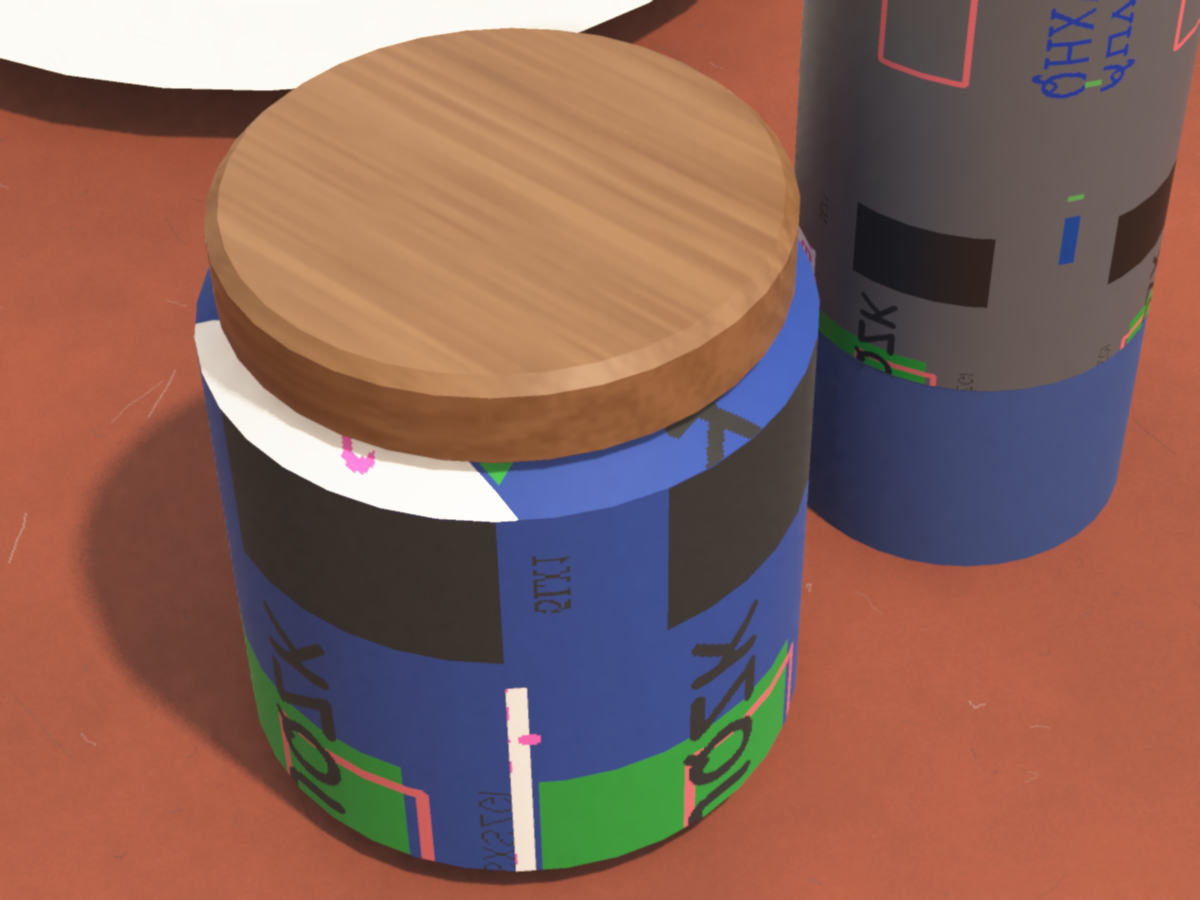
**Question:** Can you measure the jar located at (513, 440) to the spot at (453, 336) (meters)?
**Answer:** 0.015

**Question:** Of the spot at (453, 336) and the spot at (682, 756), which is a longer way from the camera?
**Answer:** spot at (682, 756)

**Question:** Give the 3D distance separating the spot at (230, 849) and the spot at (682, 756). Measure in meters.
**Answer:** 0.072

